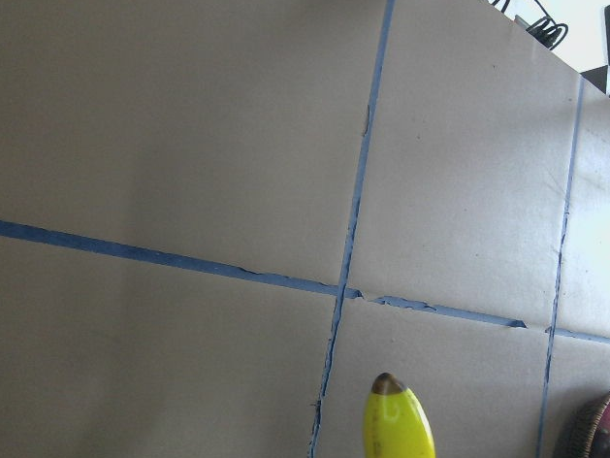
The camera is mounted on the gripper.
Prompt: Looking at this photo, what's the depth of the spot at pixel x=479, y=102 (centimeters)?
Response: ~57.1 cm

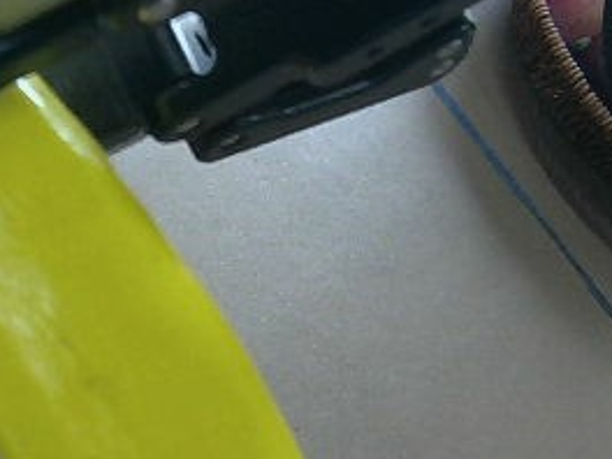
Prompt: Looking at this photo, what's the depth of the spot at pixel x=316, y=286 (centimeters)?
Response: ~47.0 cm

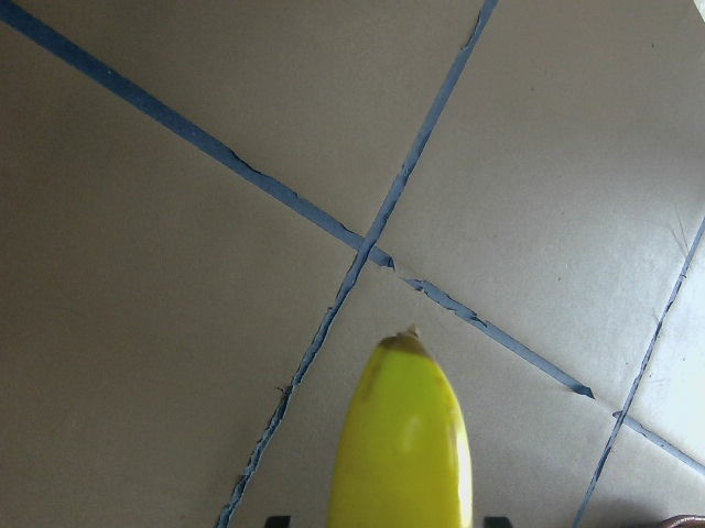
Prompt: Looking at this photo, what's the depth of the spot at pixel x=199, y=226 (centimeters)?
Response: ~29.4 cm

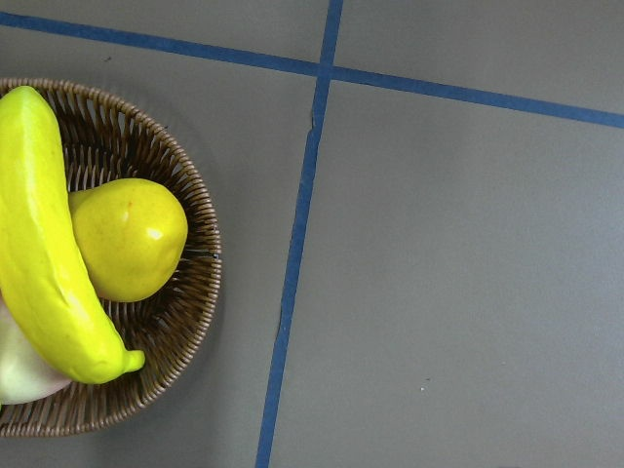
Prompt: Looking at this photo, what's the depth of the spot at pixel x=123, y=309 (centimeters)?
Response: ~32.4 cm

